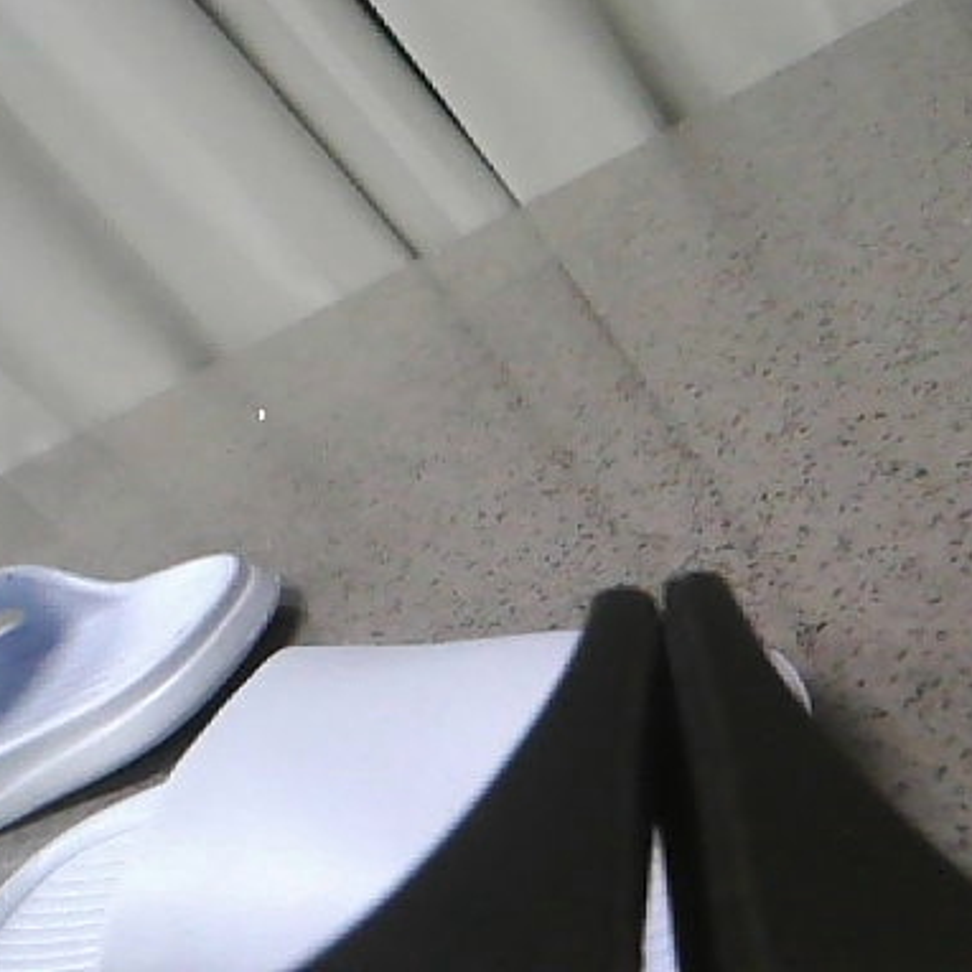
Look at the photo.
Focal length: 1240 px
Input: Give me the side offset to the slipper at pixel x=34, y=678, measured from the fingertips.
[A] left 21.3 centimetres
[B] right 21.3 centimetres
Output: A
Input: In the image, to point at the slipper at pixel x=34, y=678, up or down for the end effector?
[A] up
[B] down
Output: B
Input: In gripper-forward terms, how far away is the slipper at pixel x=34, y=678 from the tips?
[A] 13.4 centimetres
[B] 26.8 centimetres
Output: B
